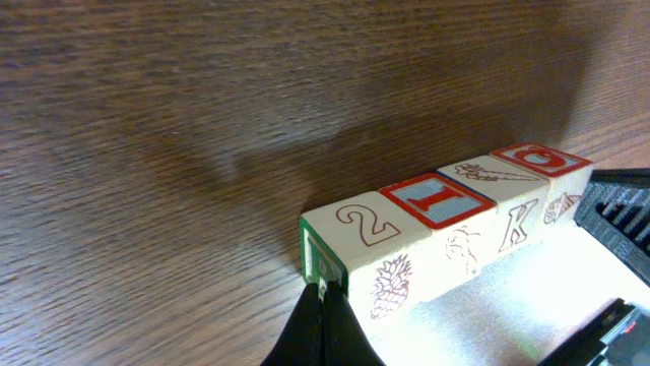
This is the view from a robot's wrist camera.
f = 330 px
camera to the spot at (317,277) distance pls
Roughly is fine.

~11 cm

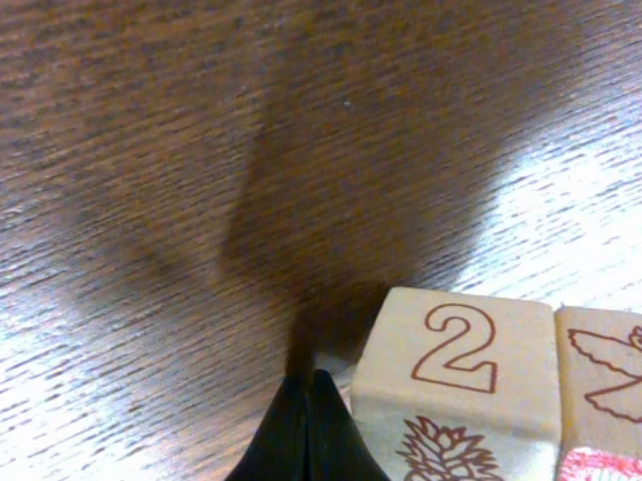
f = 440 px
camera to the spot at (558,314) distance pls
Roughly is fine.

~8 cm

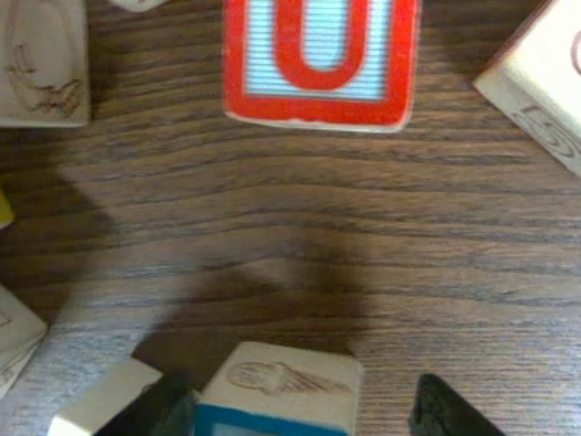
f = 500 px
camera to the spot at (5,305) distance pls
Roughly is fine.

~13 cm

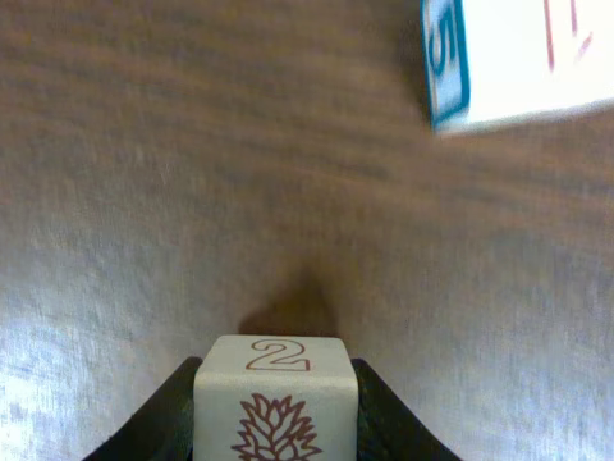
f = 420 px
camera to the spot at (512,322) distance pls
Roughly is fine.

~10 cm

